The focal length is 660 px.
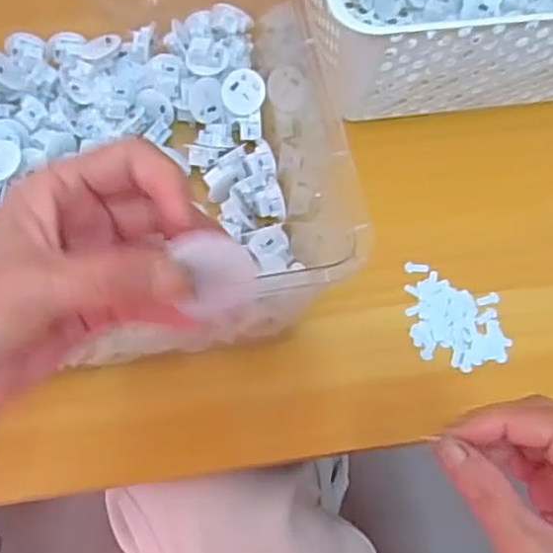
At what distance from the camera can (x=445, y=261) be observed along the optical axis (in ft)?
1.742

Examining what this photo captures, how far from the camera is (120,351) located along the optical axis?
420 mm

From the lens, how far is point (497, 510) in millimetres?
258

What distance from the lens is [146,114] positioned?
50.6 centimetres

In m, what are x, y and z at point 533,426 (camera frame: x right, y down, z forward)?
(0.100, 0.059, 0.261)

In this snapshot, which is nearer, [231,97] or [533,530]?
[533,530]

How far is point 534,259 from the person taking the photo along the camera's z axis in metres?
0.503

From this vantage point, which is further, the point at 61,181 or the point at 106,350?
the point at 106,350

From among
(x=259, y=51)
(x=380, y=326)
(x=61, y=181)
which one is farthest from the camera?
(x=259, y=51)

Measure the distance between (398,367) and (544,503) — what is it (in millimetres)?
155

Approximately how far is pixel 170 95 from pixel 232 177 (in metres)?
0.086

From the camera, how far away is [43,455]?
0.418m

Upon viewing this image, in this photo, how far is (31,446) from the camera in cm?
41.5

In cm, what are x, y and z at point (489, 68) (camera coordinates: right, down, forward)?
(15.4, -15.1, 49.4)

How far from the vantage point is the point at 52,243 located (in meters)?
0.229

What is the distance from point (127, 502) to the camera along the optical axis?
0.463 metres

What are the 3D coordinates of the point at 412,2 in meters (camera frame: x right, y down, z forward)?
(0.114, -0.233, 0.575)

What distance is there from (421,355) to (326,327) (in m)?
0.067

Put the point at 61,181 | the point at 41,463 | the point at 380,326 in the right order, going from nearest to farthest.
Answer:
the point at 61,181 < the point at 41,463 < the point at 380,326

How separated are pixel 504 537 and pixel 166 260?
0.550 feet

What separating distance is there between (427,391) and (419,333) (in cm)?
4.0

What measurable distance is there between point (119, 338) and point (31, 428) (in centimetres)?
8.2

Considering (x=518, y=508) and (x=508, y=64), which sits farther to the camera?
(x=508, y=64)
